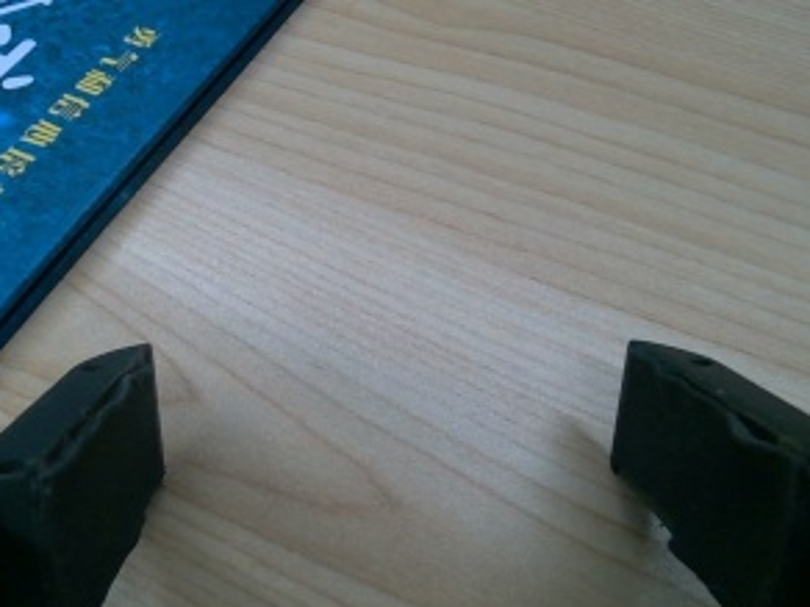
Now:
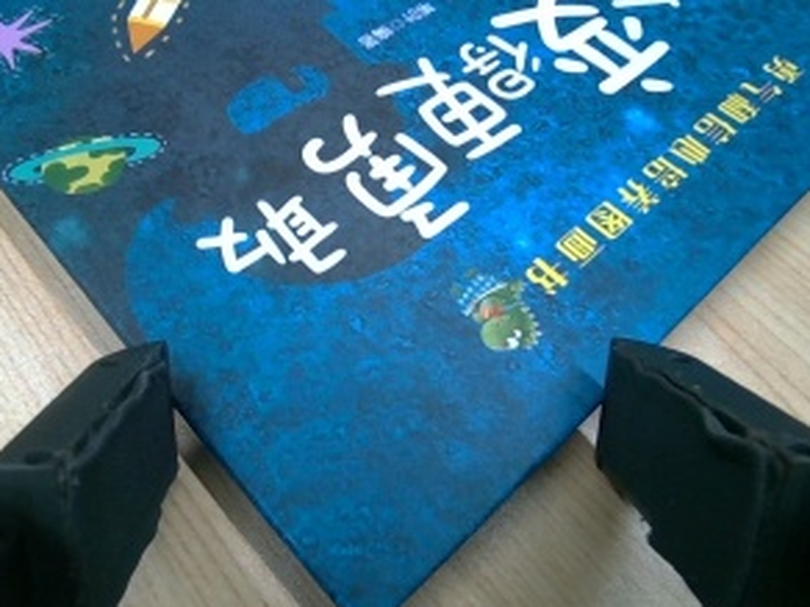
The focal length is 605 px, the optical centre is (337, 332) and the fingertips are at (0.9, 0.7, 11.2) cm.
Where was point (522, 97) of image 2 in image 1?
out of view
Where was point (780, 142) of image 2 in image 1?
[130, 103]
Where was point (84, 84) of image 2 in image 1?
out of view
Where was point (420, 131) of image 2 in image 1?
out of view
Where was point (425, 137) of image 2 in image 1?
out of view
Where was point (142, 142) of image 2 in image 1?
out of view
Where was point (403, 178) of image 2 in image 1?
out of view
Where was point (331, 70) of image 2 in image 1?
out of view
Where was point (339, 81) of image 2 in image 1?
out of view
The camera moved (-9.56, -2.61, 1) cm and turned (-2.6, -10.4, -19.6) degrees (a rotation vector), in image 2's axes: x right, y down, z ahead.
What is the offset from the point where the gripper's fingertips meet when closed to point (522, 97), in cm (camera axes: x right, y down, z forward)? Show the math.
Same point in image 1: out of view, so can't triangulate
Depth by eye ≈ 13.4 cm
Right of the camera = (x - centre x) · depth / focal length = (522 - 337) · 13.4 / 605 = 4.1 cm
Down from the camera = (y - centre y) · depth / focal length = (97 - 332) · 13.4 / 605 = -5.2 cm
From the fingertips = (right, down, depth) - fingertips = (4.1, -5.2, 13.4) - (0.9, 0.7, 11.2) = (3.2, -5.9, 2.2) cm
Would the fingertips close on that exact spot? no
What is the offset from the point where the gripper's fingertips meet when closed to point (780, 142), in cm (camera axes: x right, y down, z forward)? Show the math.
Same point in image 1: (130, 103)
Lens distortion: small
With the camera's turn undone = (130, 103) rotated by (2.6, 10.4, 19.6) degrees = (333, 42)
Parallax in x = 333 - 780 = -447 px
Pixels from centre = 333 - 337 = -4 px
Depth = (focal length · move right - pixels from centre · move ahead) / parallax = (605 · (-9.56) - (-4) · 1) / (-447) = (-5783.8 - (-4)) / (-447) = -5779.8 / (-447) = 12.9 cm
Right of the camera ≈ 9.6 cm
Down from the camera ≈ -4.1 cm
From the fingertips = (right, down, depth) - fingertips = (9.6, -4.1, 12.9) - (0.9, 0.7, 11.2) = (8.7, -4.8, 1.7) cm
Would the fingertips close on that exact spot? no
